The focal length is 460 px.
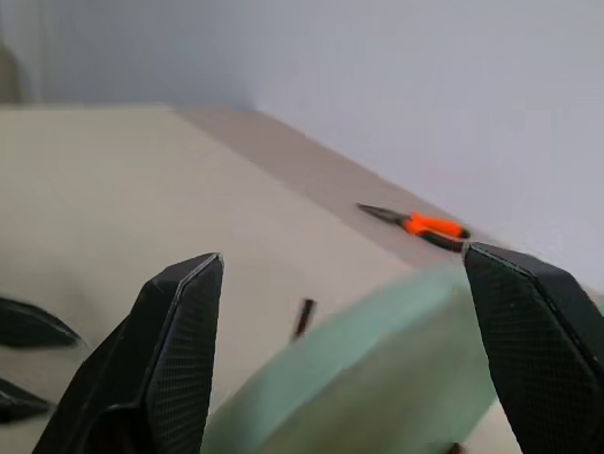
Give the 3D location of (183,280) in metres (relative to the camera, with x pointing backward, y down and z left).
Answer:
(-0.078, 0.009, 0.020)

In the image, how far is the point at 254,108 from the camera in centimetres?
88.9

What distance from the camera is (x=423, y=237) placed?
0.586 metres

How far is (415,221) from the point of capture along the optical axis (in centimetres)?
59.7

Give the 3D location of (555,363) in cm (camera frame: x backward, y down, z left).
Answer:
(-6.6, 2.0, -3.7)

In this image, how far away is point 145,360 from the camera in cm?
6.2

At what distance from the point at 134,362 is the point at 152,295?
0.57 inches

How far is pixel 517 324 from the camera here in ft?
0.250

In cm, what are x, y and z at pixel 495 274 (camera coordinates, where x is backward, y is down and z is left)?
(-8.6, 0.9, -3.7)

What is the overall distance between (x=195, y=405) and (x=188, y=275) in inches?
0.86

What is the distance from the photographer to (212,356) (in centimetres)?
8.6

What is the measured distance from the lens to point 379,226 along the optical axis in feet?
1.936

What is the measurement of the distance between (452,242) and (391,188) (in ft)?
0.564

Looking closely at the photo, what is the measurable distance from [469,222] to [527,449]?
0.629 metres

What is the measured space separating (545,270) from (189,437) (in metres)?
0.066

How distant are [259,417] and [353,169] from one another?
68.9 centimetres

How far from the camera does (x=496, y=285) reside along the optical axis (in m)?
0.086

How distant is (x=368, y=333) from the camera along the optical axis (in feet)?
0.307
